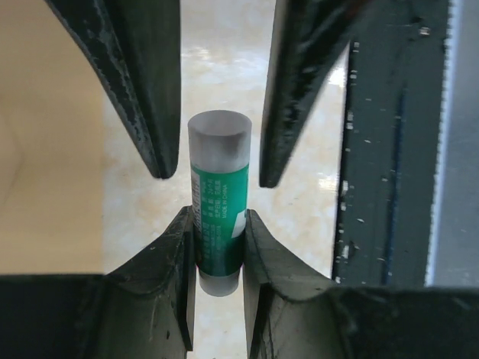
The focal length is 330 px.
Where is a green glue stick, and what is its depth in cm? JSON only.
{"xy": [219, 127], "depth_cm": 9.8}
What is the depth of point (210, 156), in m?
0.097
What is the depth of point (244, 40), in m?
0.270
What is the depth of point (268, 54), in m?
0.278
